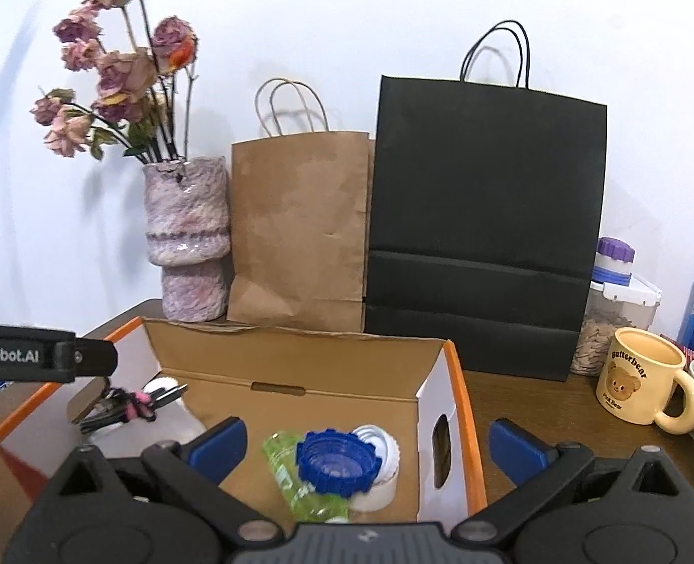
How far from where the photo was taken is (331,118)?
49.5 centimetres

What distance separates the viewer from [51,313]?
32.47 inches

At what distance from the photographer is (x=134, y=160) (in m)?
0.61

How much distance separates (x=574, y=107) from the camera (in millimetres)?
310

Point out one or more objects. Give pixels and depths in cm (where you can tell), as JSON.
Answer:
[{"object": "yellow bear mug", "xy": [640, 382], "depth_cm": 28.2}, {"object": "pink tie", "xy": [130, 405]}, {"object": "white lid", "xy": [381, 473], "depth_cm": 21.1}, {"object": "blue ribbed lid", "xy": [336, 460], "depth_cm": 21.2}]

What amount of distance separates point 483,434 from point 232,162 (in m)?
0.48

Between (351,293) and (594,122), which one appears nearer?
(594,122)

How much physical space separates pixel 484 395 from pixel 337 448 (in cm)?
20.3

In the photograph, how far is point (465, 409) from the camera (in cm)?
22.5

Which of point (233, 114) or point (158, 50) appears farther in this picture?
point (233, 114)

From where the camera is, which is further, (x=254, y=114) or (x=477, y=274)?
(x=254, y=114)

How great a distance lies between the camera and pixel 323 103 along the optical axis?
0.49 metres

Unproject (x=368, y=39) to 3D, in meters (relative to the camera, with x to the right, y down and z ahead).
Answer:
(0.023, -0.344, 0.446)

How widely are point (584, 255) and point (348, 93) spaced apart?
36.9cm

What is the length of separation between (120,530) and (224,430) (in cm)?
6.5

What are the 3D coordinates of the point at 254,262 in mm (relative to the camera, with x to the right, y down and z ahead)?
(-131, -29, 521)

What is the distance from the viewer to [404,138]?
0.38m

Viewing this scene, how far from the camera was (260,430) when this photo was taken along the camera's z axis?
30.6cm
